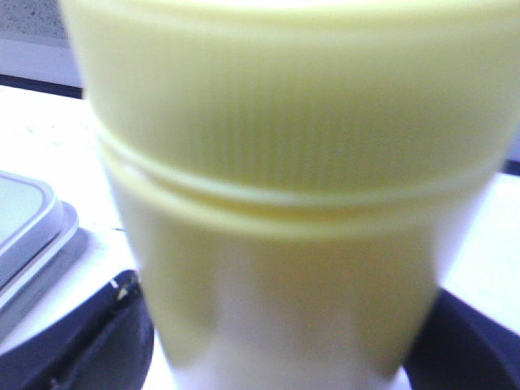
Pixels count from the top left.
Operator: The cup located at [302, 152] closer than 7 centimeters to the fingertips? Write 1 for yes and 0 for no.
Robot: 1
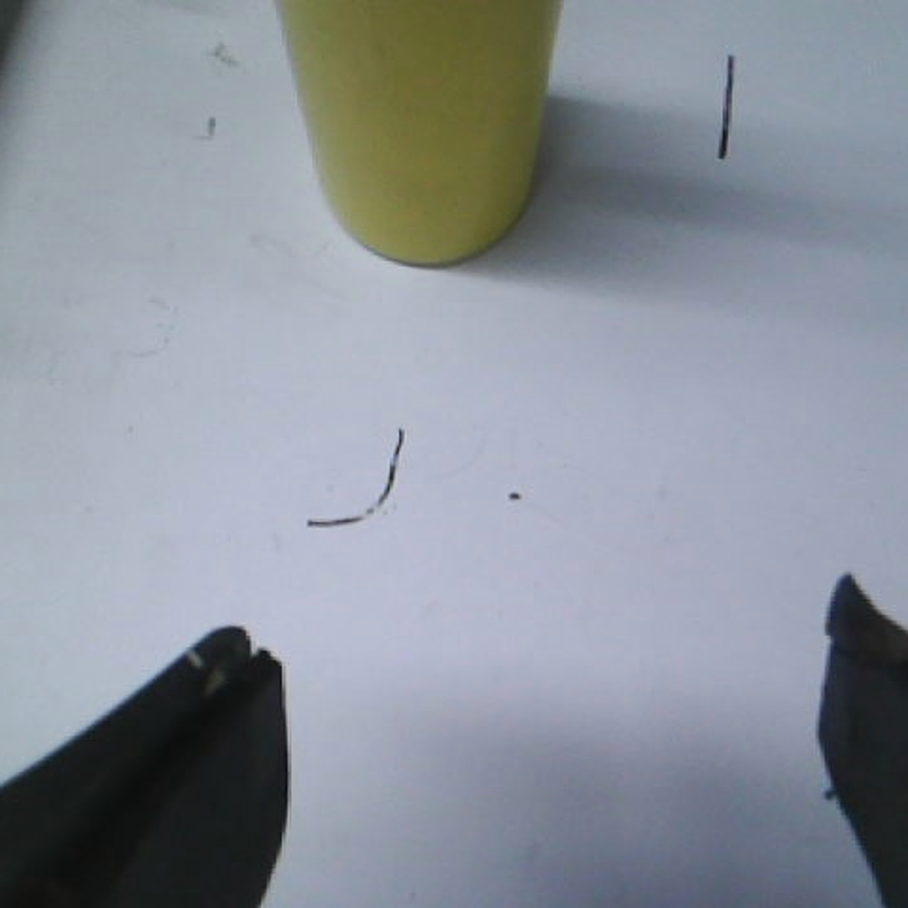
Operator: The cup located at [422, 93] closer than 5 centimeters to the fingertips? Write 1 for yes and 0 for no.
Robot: 0
